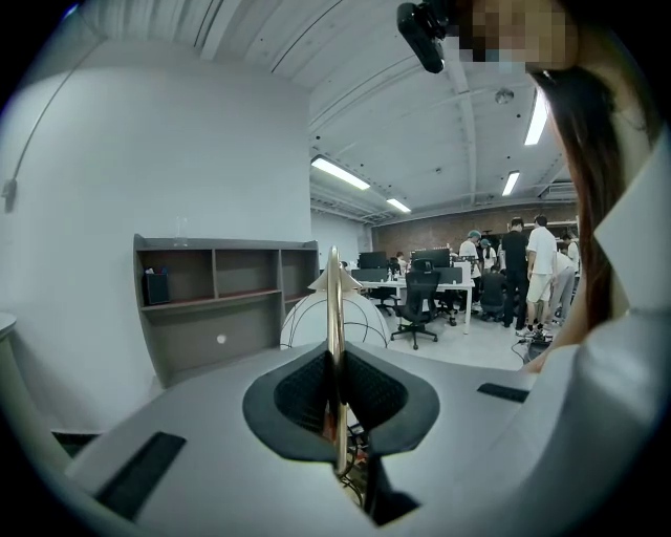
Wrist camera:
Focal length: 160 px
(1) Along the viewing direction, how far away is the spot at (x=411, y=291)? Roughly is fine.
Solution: 1.8 m
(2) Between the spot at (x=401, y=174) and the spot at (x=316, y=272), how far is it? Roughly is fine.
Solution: 2.8 m
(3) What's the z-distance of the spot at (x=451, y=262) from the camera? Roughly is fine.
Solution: 1.9 m
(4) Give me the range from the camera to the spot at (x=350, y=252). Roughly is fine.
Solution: 4.7 m
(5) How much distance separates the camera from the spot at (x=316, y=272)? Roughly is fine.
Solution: 0.9 m
